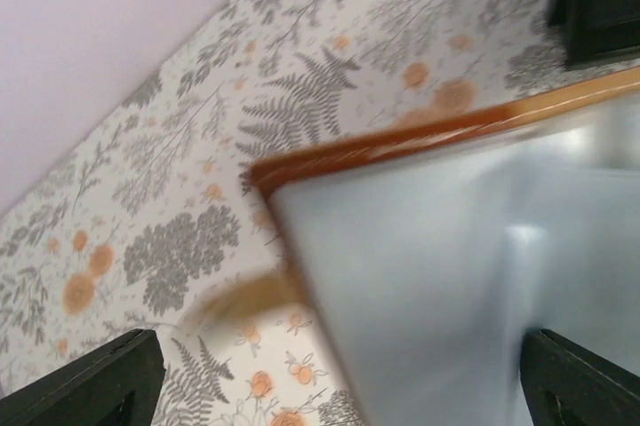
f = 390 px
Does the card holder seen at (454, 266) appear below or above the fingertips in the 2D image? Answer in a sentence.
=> In the 2D image, the card holder seen at (454, 266) is above the fingertips.
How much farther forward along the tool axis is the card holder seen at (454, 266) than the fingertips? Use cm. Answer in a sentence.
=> In the gripper's forward direction, the gap from the tips to the card holder seen at (454, 266) measures 0.8 cm.
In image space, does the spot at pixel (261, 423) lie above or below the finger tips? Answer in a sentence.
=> The spot at pixel (261, 423) appears below the finger tips in the 2D image.
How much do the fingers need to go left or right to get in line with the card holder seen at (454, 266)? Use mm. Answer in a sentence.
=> Seen from the wrist camera, the card holder seen at (454, 266) is offset from the fingertips by 27 mm to the right.
